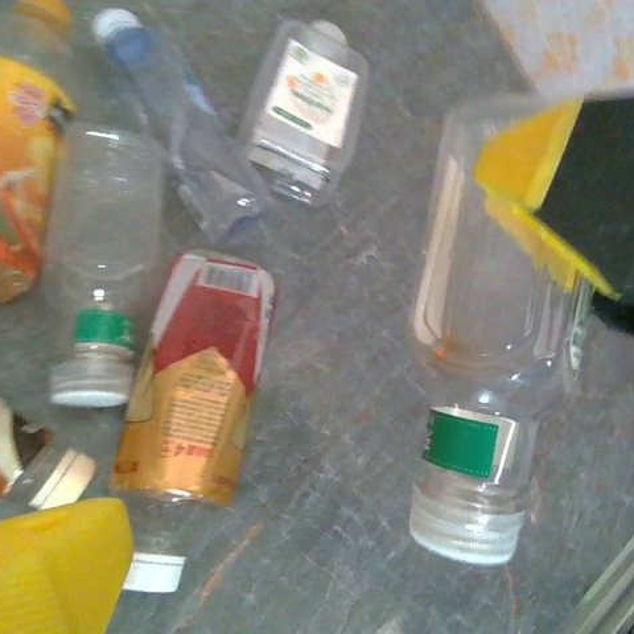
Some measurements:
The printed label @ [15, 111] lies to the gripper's left.
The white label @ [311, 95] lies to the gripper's left.
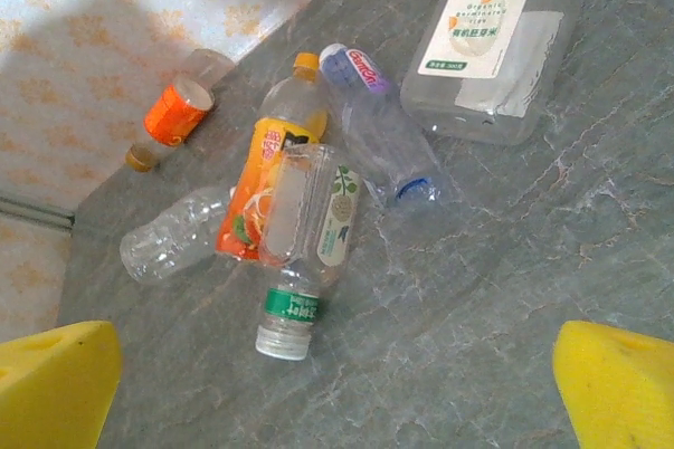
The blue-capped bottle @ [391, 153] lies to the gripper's right.
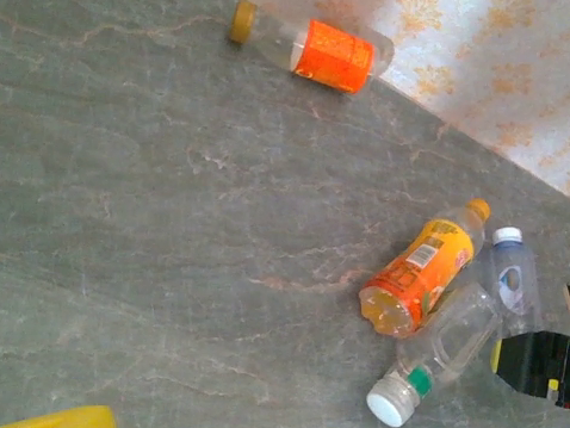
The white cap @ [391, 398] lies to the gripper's right.
